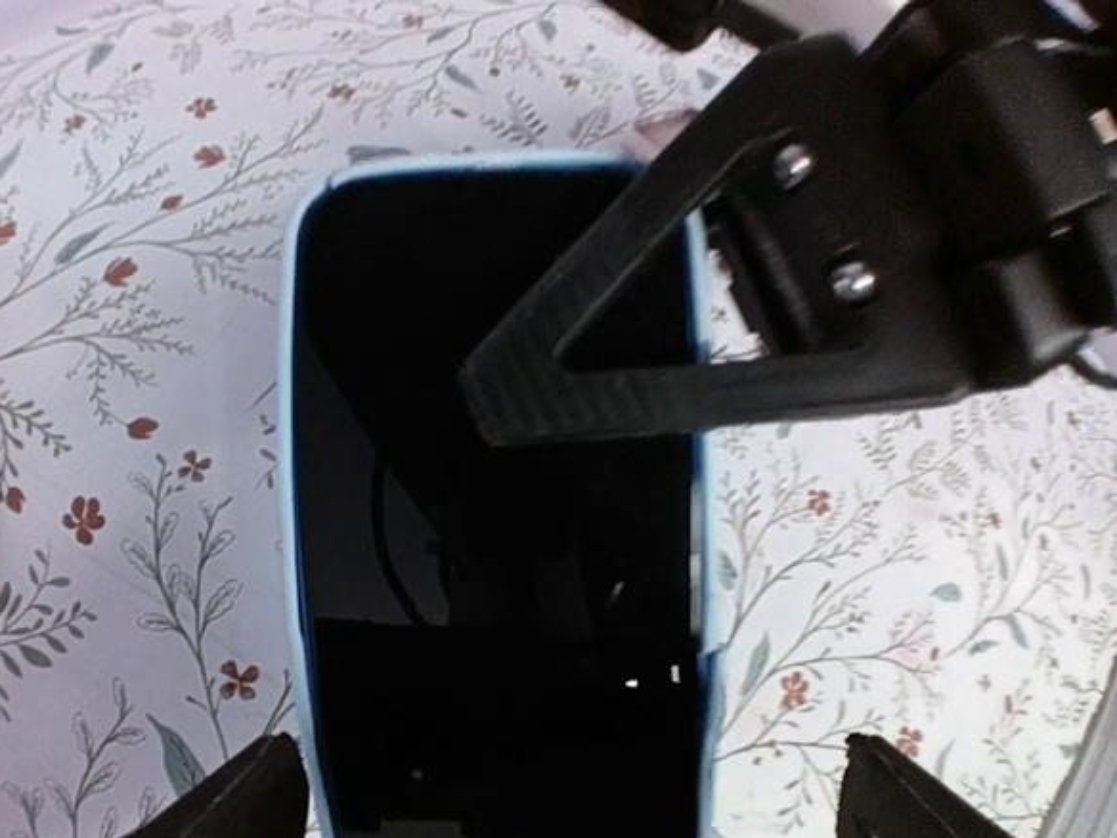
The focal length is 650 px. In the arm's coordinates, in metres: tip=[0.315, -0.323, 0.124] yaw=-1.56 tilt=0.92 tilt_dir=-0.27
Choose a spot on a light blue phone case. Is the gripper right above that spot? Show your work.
Light blue phone case: at (289, 441)
Going straight down, the gripper lands at: (544, 774)
Error right in the picture ≈ -0.049 m
Error up in the picture ≈ 0.054 m
Picture right, in the arm's axes = (cos(yaw), sin(yaw)) = (cos(-1.56), sin(-1.56)) = (0.011, -1.000)
Picture up, in the arm's axes = (-sin(yaw), cos(yaw)) = (1.000, 0.011)
Move = error right × picture right + error up × picture up = -0.049 × (0.011, -1.000) + 0.054 × (1.000, 0.011) = (0.053, 0.050) m
Goal = tip + move = (0.315, -0.323) + (0.053, 0.050) = (0.368, -0.273) m
Length of the move = √(0.053² + 0.050²) = 0.073 m
Lined up (within 0.02 m)? 0.073 ≥ 0.02, so no
